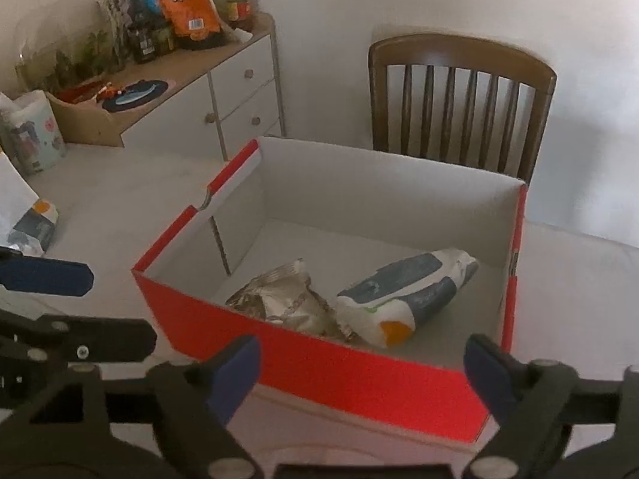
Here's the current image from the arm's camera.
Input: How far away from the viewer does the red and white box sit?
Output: That's 18.8 inches.
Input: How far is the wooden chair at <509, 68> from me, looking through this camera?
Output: Close to 37.6 inches.
